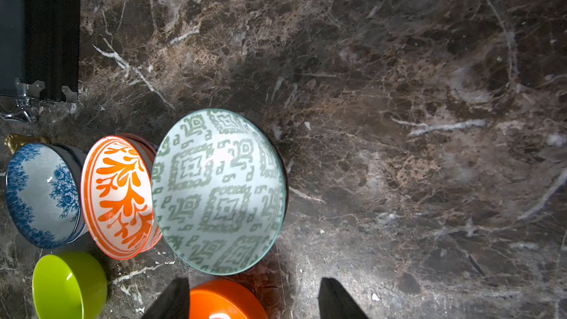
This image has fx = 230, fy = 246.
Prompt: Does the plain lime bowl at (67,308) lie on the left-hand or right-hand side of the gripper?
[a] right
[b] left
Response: b

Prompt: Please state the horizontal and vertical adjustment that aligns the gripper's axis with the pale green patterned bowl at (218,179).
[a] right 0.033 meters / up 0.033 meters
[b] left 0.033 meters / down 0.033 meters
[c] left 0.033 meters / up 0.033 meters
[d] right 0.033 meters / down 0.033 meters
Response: b

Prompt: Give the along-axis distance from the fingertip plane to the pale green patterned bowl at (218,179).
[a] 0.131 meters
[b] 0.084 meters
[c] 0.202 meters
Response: a

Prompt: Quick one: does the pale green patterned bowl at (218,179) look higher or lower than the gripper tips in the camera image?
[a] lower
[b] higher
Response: b

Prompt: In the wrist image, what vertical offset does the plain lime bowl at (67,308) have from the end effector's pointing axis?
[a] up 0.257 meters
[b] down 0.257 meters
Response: b

